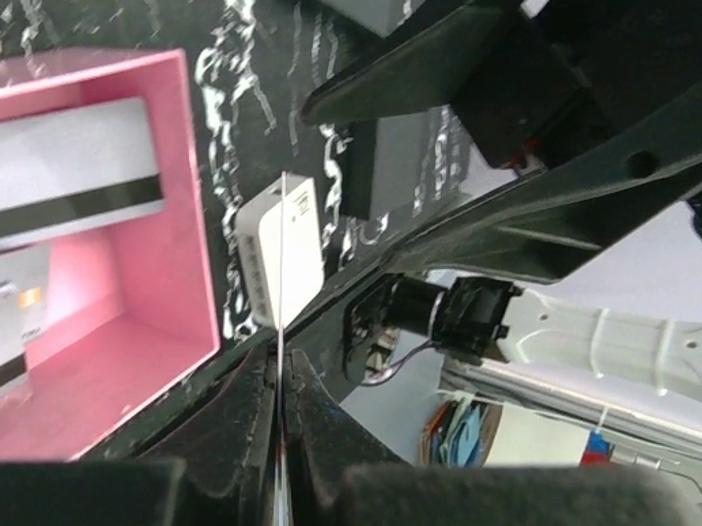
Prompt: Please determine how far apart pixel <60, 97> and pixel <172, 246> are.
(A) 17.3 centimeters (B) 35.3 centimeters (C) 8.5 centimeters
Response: (C) 8.5 centimeters

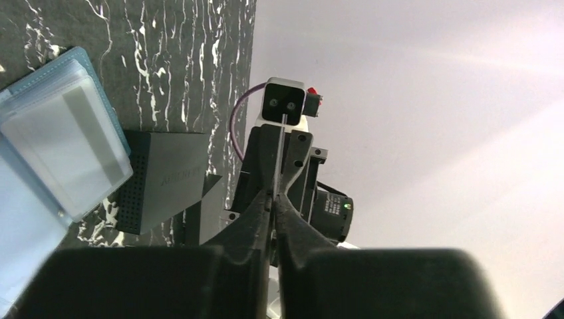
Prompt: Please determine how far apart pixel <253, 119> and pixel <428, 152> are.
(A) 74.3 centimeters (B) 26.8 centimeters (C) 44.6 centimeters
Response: (C) 44.6 centimeters

